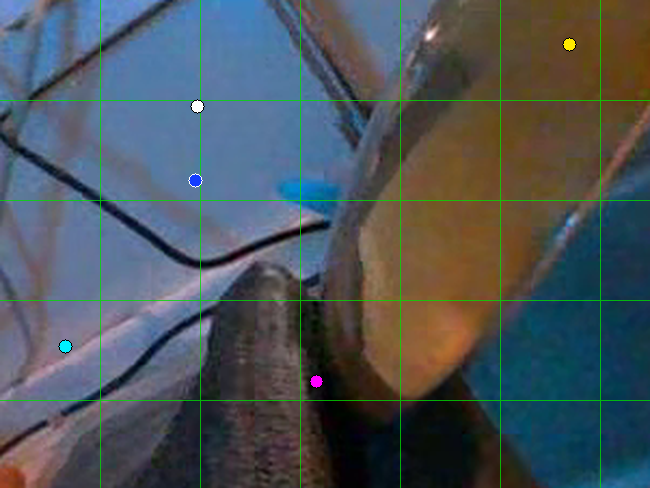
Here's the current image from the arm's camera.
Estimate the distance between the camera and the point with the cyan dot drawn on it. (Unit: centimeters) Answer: 60.5
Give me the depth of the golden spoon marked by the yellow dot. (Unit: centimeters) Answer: 6.1
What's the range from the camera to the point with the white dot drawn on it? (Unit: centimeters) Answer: 52.8
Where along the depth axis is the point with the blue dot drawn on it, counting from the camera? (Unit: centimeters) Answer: 54.5
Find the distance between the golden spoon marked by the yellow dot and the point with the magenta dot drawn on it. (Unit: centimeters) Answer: 3.4
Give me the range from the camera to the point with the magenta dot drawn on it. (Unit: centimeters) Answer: 7.4
